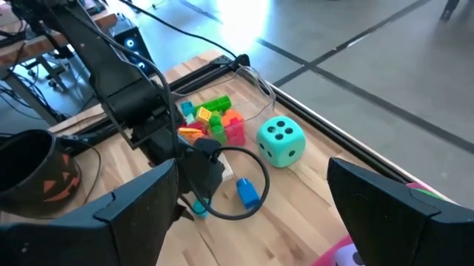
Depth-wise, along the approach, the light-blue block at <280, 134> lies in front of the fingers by 37cm.
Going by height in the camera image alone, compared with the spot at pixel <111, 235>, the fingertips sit higher.
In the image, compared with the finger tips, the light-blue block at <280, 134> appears higher.
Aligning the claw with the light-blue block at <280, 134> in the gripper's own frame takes 8cm to the right and 13cm down.
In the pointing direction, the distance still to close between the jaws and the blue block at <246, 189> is 31cm.
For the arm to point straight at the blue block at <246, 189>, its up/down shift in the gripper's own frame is 22cm down.
